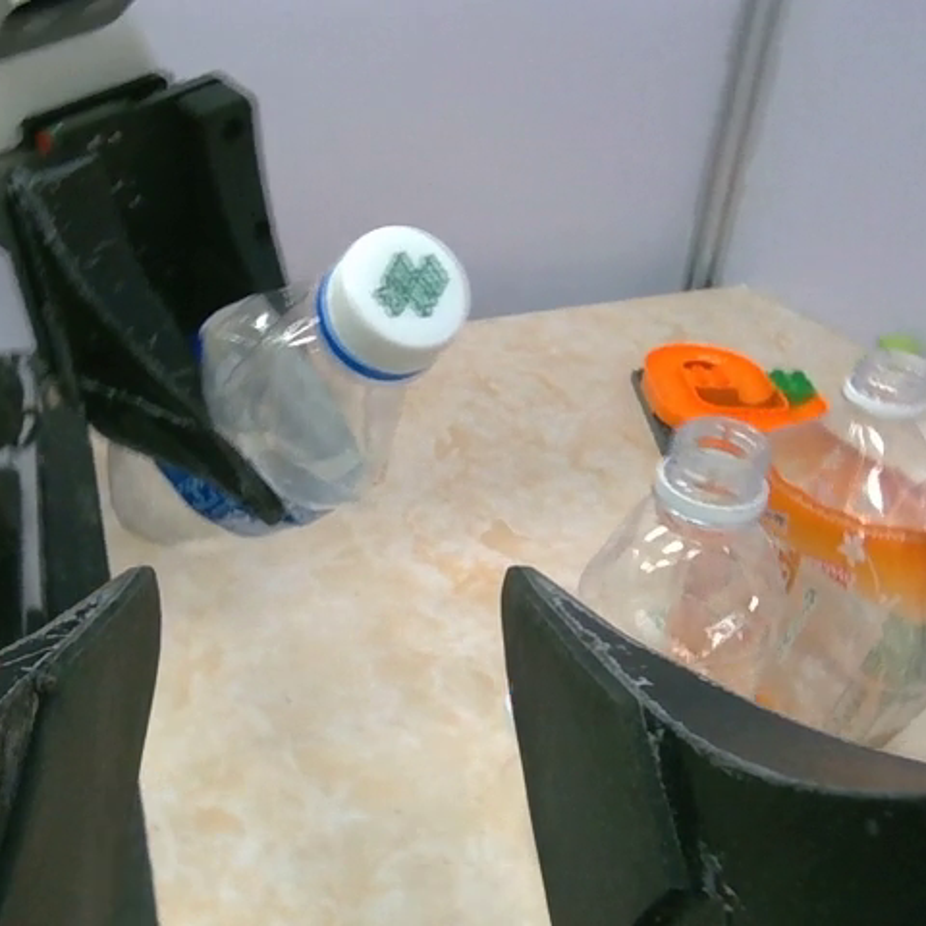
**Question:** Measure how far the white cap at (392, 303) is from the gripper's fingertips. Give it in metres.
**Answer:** 0.06

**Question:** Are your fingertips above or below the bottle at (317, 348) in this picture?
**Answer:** below

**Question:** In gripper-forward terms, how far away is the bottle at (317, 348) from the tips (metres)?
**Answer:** 0.06

